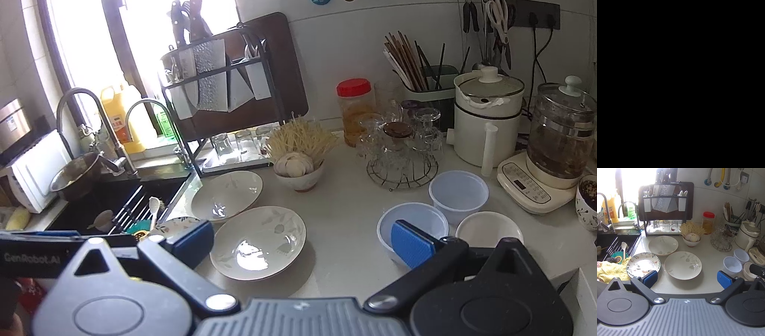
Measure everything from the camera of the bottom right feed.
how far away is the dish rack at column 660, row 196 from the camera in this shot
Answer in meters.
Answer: 0.510 meters
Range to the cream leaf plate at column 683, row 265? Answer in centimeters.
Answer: 51.1 centimeters
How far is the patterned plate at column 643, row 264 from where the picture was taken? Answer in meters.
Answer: 0.491 meters
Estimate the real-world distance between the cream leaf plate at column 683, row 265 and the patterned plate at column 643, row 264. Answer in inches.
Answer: 8.5 inches
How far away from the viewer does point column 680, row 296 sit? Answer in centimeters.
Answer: 38.6 centimeters
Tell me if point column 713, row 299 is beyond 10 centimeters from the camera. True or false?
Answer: False
